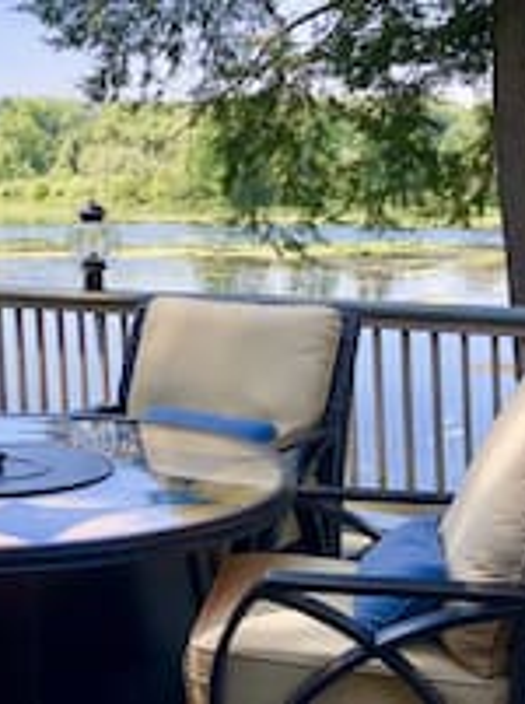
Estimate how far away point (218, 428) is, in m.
3.870
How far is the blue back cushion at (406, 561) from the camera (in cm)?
261.7
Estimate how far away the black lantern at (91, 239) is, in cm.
543.0
